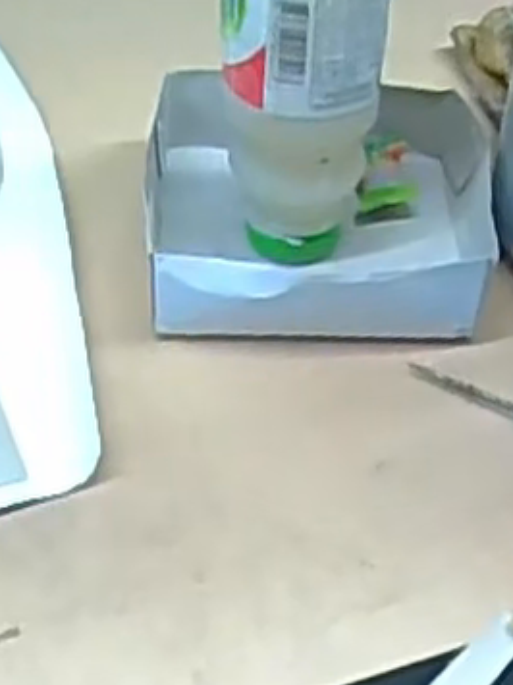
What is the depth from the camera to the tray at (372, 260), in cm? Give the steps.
Opposite edges: (143, 198), (493, 198)
True size across the line of sight ≈ 14.9 cm
Apparent size = 493 - 143 = 350 px
Focal length ≈ 1310 px
Distance from the camera = focal length · true size / apparent size = 1310 · 14.9 / 350 = 55.8 cm
